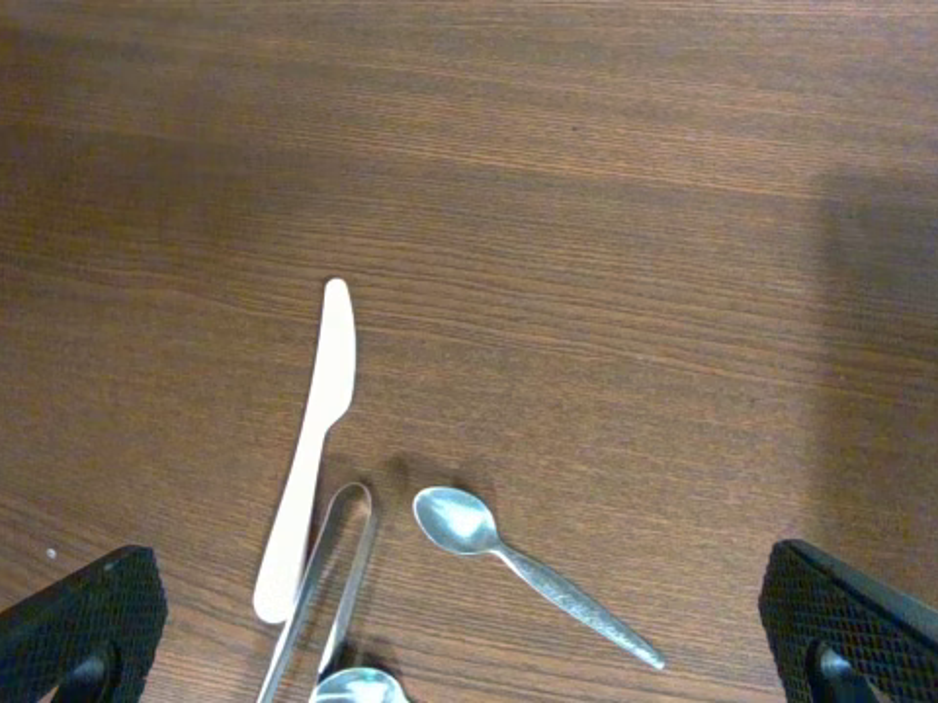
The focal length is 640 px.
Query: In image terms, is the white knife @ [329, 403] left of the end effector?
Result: Yes
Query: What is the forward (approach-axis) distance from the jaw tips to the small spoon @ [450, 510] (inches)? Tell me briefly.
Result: About 6.7 in along the axis.
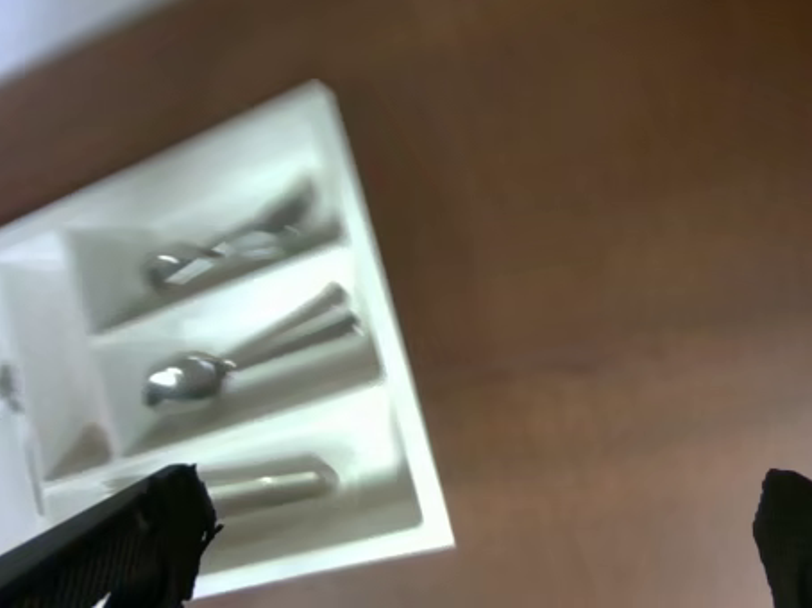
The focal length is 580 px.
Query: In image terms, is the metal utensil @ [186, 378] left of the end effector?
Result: Yes
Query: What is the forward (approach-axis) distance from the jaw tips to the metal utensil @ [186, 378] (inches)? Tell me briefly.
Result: About 12.7 in along the axis.
